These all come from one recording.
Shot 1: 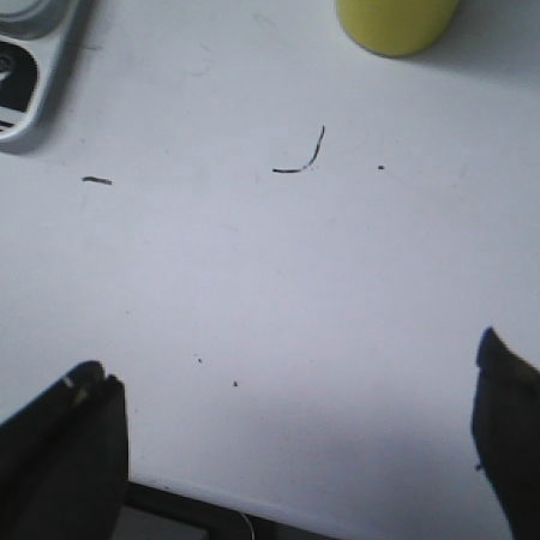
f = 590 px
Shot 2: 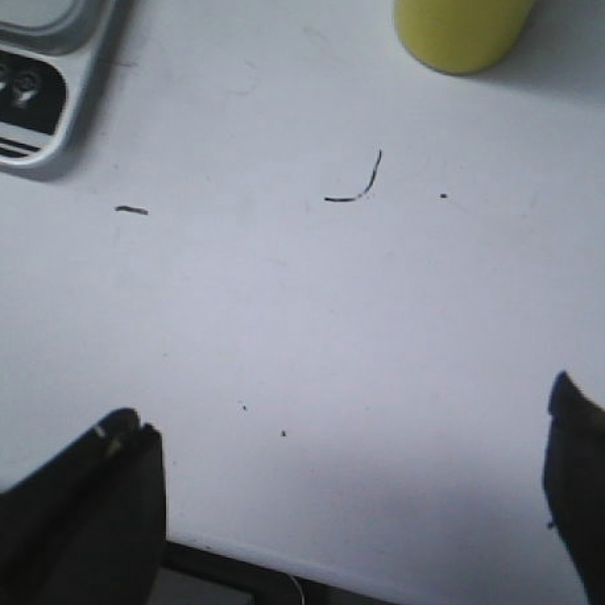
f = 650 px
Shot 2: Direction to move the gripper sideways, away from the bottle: left.
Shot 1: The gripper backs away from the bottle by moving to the left.
